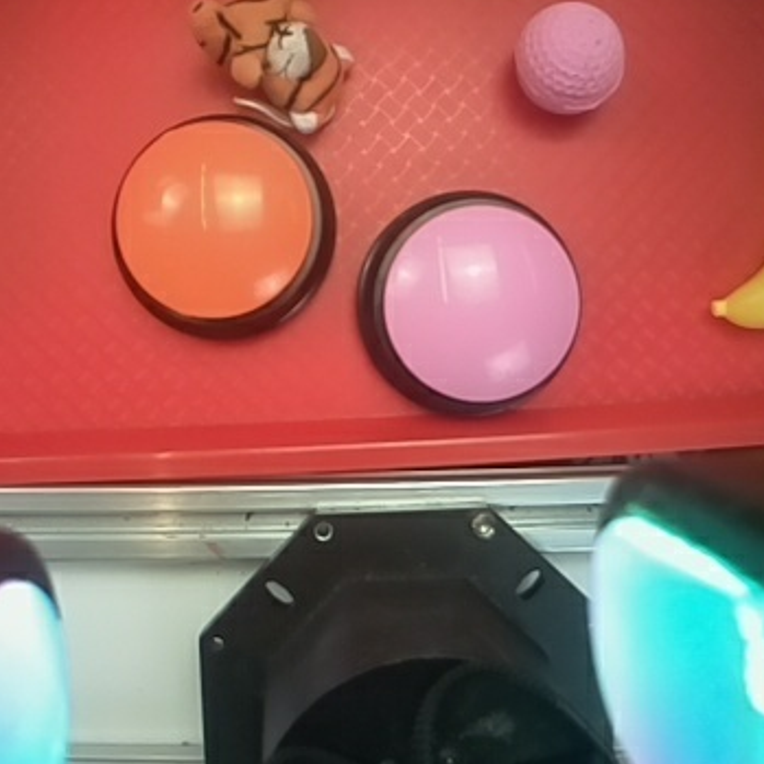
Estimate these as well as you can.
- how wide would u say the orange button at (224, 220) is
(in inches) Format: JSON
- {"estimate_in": 3.2}
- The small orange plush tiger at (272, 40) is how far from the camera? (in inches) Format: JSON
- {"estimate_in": 10.5}
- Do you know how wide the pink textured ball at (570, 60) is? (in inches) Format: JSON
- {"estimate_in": 1.6}
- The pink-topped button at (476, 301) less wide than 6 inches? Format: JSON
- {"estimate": true}
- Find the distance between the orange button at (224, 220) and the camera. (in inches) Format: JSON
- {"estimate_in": 10.3}
